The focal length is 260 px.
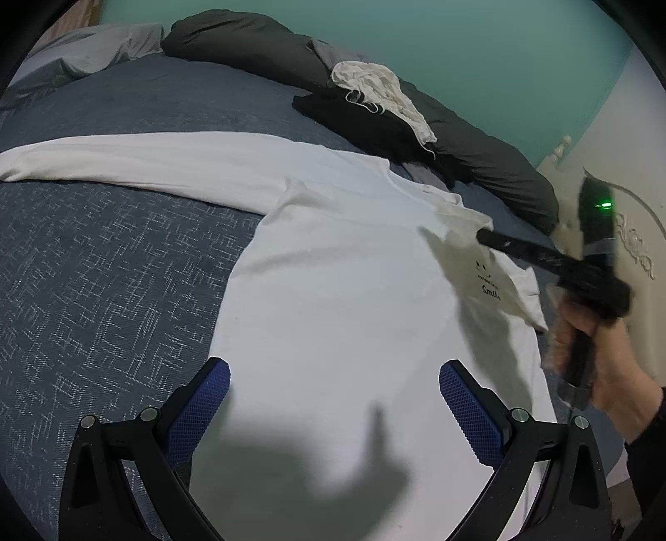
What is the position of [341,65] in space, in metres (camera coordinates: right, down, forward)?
(0.021, -0.573, 0.491)

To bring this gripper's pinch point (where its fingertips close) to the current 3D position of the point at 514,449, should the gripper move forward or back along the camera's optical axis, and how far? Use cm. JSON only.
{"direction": "back", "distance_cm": 8.5}

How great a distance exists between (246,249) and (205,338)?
0.075 m

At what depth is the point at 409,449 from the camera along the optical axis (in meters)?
0.154

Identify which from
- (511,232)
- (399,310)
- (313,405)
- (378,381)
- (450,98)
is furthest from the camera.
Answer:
(450,98)

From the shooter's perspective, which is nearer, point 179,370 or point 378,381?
point 179,370

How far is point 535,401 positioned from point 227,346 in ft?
1.298

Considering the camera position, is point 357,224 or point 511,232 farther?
point 511,232

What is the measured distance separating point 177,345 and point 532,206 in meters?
1.186

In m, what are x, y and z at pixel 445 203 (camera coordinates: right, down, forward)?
(0.219, -0.157, 0.451)

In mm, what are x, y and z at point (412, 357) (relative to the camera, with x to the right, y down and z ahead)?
(67, 62, 204)

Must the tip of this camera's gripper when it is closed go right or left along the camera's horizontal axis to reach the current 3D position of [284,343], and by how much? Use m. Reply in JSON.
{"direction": "left", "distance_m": 0.032}

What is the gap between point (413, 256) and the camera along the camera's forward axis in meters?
0.286

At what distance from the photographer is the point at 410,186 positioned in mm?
423

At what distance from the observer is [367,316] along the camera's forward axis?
208mm

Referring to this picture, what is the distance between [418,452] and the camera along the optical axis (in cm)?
15.5

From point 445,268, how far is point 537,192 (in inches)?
36.01

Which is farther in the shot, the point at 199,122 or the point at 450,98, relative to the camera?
the point at 450,98

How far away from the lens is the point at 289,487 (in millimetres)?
111

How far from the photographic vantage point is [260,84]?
0.481 meters

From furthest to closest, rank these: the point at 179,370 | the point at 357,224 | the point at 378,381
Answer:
the point at 357,224 > the point at 378,381 > the point at 179,370

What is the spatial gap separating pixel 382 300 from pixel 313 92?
0.679m

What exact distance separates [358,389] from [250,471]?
0.299ft

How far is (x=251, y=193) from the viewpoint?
0.711 ft

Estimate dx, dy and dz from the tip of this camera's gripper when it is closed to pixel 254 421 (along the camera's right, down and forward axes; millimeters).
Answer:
(-45, 44, -4)

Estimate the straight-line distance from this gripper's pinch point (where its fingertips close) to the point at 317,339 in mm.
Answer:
47

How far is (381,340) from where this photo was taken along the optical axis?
20.1 cm
